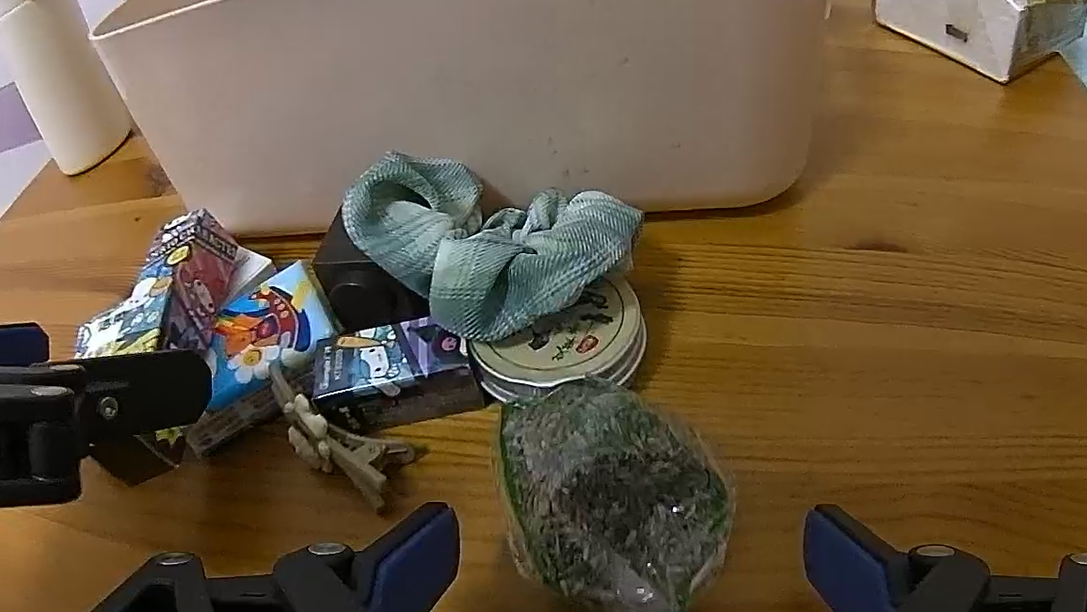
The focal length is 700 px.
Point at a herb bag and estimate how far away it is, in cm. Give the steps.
Location: (623, 508)
Opposite edges: (511, 547), (727, 538)
Size in pixels = √((727 − 511)² + (547 − 538)²) = 216 px
Actual size ≈ 5.2 cm
Distance from the camera = focal length × actual size / size in pixels = 700 × 5.2 / 216 = 16.9 cm
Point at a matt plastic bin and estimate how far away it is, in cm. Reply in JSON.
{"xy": [607, 16], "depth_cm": 18.9}
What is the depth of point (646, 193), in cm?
24.9
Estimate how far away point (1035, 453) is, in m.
0.188
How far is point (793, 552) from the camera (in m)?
0.176
